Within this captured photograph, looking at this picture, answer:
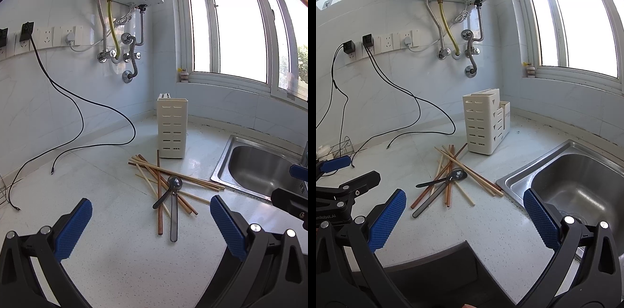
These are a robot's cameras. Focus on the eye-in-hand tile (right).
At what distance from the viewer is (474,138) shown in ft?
1.342

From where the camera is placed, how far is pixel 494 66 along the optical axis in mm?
704

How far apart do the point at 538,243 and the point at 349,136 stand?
29.84 inches

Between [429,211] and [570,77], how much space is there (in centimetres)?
72.5

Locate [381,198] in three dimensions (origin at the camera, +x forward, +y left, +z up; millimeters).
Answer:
(288, 207, -106)

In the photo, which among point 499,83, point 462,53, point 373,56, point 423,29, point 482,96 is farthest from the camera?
point 499,83

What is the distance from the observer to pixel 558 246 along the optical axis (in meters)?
0.055

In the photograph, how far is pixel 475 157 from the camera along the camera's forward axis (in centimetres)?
41.5

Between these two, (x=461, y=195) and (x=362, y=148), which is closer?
(x=461, y=195)

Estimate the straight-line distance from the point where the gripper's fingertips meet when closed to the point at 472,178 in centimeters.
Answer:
21.2

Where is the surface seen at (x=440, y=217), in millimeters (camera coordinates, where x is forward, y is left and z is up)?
(246, 54, -117)

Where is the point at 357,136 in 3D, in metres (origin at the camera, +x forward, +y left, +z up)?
(0.512, 0.510, 0.079)

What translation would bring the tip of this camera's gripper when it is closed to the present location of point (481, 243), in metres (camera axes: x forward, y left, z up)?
(0.065, -0.023, -0.108)

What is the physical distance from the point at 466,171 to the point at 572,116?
50.2 cm

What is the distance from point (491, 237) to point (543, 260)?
0.094m

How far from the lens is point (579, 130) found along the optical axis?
46.5cm

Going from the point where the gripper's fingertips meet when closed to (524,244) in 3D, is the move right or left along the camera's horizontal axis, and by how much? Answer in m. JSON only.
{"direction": "right", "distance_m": 0.091}

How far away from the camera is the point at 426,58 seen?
20.68 inches

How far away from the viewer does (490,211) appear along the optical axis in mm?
252

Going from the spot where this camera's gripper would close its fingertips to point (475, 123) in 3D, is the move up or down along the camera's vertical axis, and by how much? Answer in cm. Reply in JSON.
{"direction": "up", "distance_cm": 11.4}

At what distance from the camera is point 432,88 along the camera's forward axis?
1.991 ft

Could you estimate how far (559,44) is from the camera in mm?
450

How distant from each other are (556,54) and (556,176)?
1.929 ft

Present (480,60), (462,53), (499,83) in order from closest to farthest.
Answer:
(462,53)
(480,60)
(499,83)

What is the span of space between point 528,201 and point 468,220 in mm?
167

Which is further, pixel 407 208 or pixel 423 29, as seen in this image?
pixel 423 29
